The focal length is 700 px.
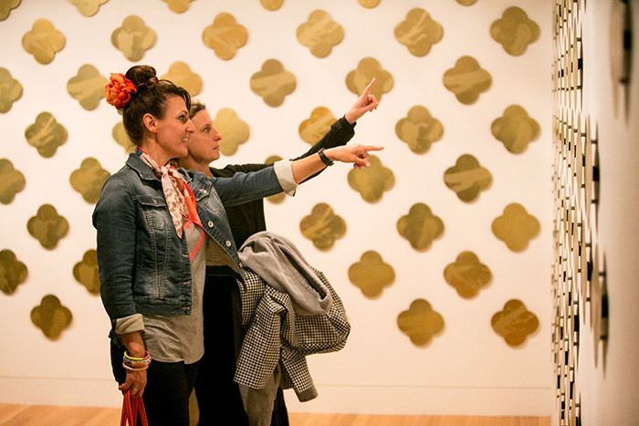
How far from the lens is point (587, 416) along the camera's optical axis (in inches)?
62.4

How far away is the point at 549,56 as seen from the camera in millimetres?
2994

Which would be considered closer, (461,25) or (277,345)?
(277,345)

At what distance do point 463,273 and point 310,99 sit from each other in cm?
103

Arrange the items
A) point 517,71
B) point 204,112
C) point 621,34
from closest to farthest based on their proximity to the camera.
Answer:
point 621,34
point 204,112
point 517,71

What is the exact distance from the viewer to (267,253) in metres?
2.07

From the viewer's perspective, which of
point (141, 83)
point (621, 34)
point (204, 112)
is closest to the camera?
point (621, 34)

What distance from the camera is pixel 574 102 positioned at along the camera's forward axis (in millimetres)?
1796

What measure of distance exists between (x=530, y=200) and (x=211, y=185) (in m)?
1.61

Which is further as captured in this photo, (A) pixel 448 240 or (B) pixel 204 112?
(A) pixel 448 240

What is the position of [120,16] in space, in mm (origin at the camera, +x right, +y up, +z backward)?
(-923, 912, -3275)

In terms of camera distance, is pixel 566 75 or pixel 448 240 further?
pixel 448 240

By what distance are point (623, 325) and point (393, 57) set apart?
7.17 feet

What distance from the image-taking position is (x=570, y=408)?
75.3 inches

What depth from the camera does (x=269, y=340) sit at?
2.01m

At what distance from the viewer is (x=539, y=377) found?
311 centimetres

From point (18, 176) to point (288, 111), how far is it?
1.36 m

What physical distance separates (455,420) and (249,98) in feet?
5.63

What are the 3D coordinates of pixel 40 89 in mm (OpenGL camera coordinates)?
(-1332, 589, -3365)

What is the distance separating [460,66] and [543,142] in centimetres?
49

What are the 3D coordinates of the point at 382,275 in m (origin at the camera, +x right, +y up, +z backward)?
(0.29, -0.28, -3.18)

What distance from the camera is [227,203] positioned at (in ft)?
6.79

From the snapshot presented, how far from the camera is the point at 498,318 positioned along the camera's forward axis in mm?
3115
